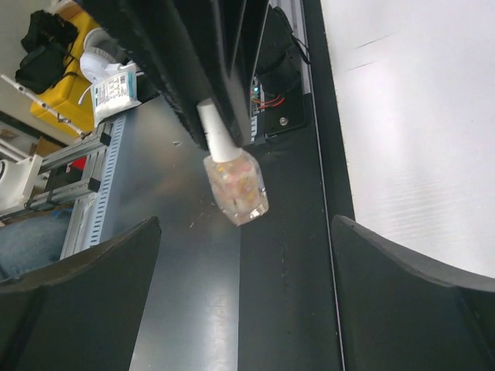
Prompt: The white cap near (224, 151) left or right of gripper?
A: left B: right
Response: A

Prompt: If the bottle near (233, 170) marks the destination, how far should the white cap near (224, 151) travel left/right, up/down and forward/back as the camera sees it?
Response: 0.4 centimeters to the right / 1.0 centimeters down / 0.2 centimeters forward

